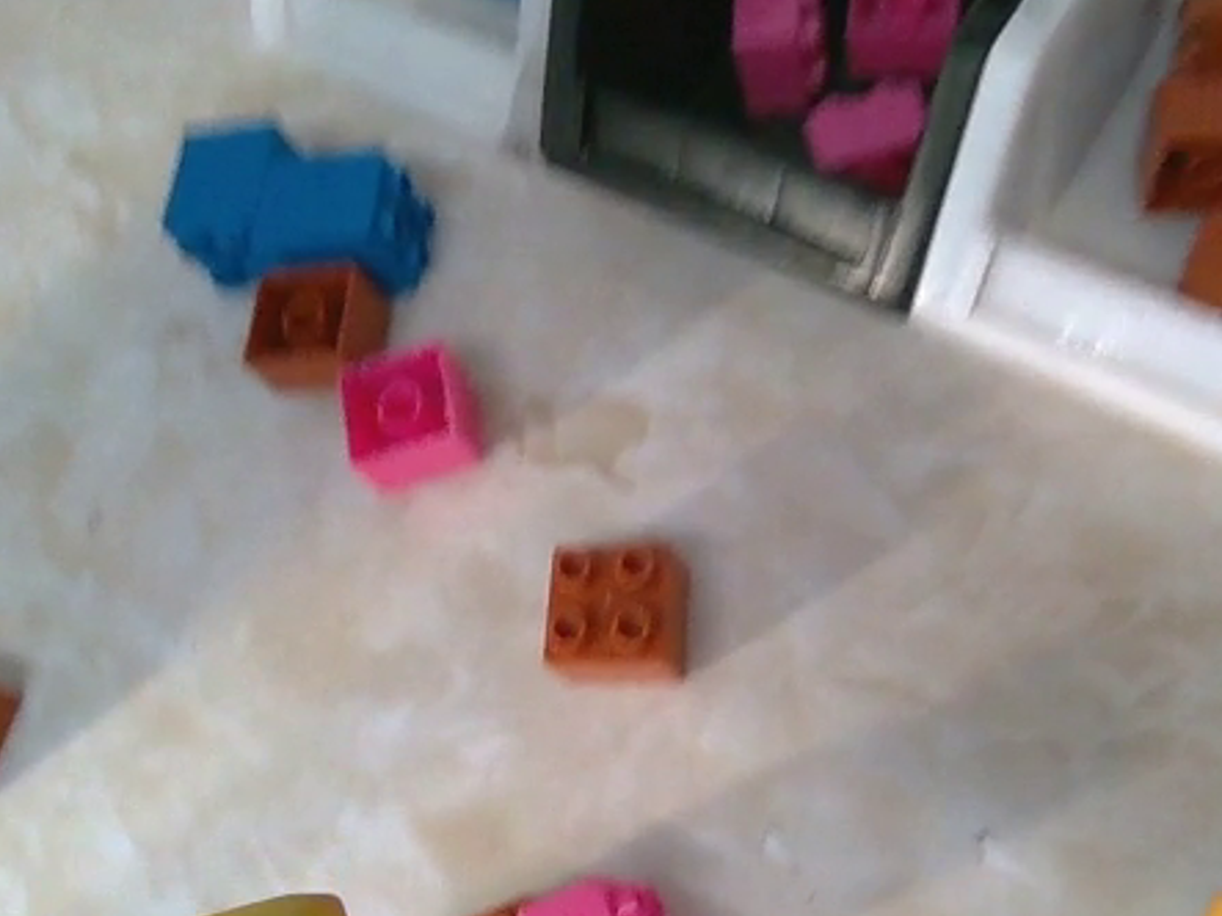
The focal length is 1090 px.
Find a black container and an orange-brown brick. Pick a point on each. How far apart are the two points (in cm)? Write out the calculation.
Black container: pixel (644, 114), depth ≈ 29.2 cm
Orange-brown brick: pixel (619, 597), depth ≈ 27.0 cm
Gap across the image ≈ 12.9 cm
Depth gap = 29.2 − 27.0 = 2.2 cm
Straight-line distance = √(gap across the image² + depth gap²) = √(12.9² + 2.2²) = 13.1 cm
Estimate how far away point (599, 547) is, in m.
0.30
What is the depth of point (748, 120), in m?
0.34
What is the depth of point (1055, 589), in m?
0.27
